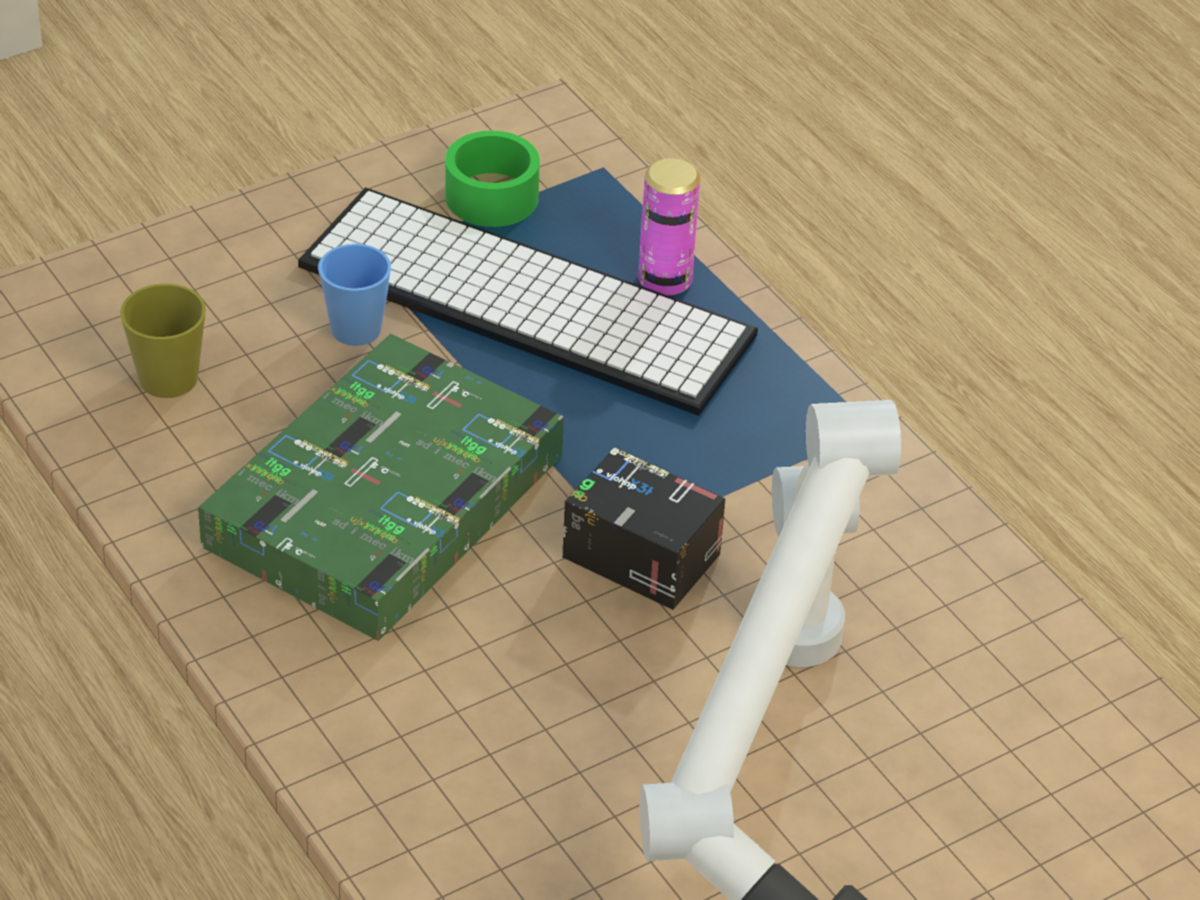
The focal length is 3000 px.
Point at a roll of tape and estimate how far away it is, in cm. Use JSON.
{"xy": [492, 160], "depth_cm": 303.6}
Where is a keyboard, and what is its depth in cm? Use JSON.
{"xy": [543, 302], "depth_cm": 288.0}
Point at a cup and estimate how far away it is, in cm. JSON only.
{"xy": [165, 337], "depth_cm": 272.2}
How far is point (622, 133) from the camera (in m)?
4.516
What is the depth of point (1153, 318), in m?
4.255
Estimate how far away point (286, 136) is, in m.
4.478
